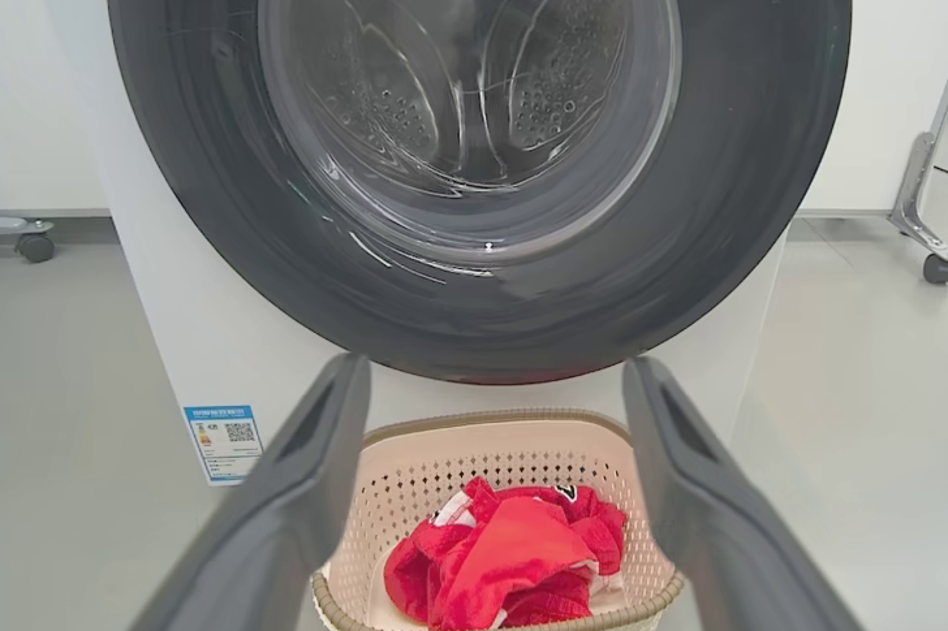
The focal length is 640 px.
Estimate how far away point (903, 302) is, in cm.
108.5
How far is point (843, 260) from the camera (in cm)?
121.6
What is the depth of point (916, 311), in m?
1.055
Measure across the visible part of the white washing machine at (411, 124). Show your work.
Real size ≈ 52.3 cm
Edges: (86, 124), (831, 124)
Apparent size = 831 - 86 = 745 px
